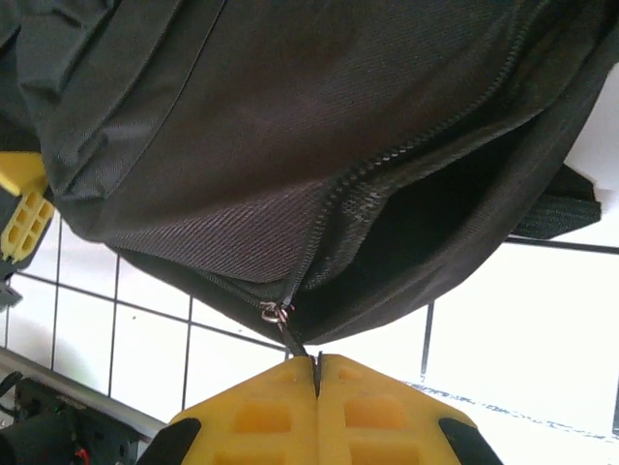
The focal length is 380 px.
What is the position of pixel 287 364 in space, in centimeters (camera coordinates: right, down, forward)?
(-0.5, 2.8, 8.4)

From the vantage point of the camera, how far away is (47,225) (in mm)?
256

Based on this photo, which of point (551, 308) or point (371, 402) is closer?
point (371, 402)

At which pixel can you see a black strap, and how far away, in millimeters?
(556, 208), 198 millimeters

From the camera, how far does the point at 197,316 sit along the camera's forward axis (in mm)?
329

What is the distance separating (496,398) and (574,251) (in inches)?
3.76

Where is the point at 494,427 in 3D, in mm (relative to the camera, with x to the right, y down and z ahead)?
(110, 113, 224)

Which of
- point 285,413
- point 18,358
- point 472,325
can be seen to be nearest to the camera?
point 285,413

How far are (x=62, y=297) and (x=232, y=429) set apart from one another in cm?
44.4

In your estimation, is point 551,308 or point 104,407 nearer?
point 551,308

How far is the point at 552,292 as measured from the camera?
0.691 ft

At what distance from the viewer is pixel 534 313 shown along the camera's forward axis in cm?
21.5

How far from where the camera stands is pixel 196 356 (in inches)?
12.98

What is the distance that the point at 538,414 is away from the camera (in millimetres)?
214

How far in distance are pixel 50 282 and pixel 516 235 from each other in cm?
46.7

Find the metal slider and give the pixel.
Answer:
[276,312]

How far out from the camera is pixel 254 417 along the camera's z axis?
0.233 feet

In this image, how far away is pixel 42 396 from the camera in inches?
16.60

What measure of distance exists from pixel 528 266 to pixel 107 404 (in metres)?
0.402
